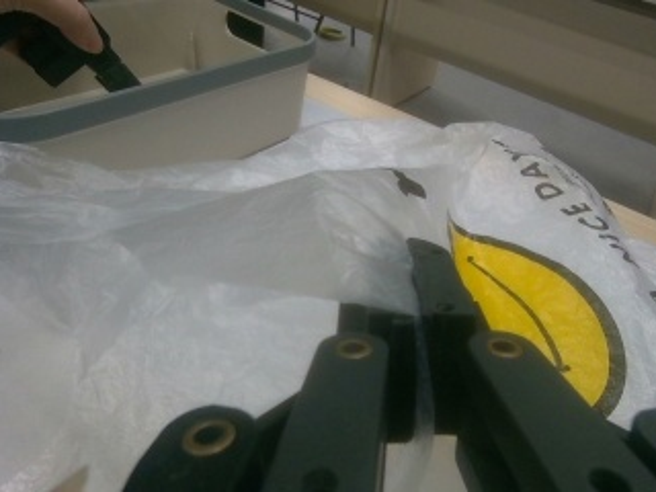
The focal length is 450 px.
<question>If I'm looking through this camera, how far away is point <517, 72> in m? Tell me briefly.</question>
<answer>1.46 metres.</answer>
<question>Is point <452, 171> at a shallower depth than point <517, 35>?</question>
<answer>Yes.</answer>
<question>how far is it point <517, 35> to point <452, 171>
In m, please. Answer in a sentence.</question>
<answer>It's about 1.40 metres.</answer>
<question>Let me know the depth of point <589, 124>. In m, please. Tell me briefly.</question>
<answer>Around 2.16 metres.</answer>
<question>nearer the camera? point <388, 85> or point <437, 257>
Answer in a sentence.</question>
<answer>That would be point <437, 257>.</answer>
